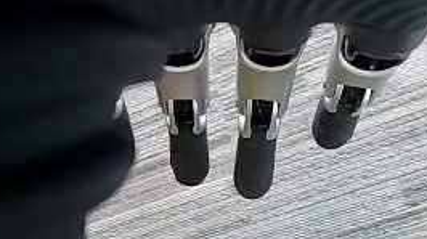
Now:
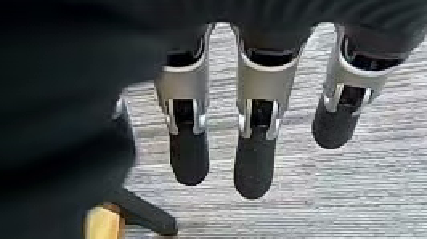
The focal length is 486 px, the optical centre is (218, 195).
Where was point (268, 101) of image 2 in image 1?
on the gripper
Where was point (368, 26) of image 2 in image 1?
on the gripper
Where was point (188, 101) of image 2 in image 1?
on the gripper
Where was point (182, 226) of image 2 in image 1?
out of view
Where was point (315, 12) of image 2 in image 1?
on the gripper
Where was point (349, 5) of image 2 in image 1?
on the gripper
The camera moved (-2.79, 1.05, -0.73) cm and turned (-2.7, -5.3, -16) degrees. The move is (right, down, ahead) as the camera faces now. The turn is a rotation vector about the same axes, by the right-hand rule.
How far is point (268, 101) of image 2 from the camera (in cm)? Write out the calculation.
Match in image 1: it moves with the camera, so can't triangulate
Estimated depth ~ 14.4 cm
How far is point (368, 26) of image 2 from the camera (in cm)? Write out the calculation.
Match in image 1: it moves with the camera, so can't triangulate
Estimated depth ~ 8.7 cm
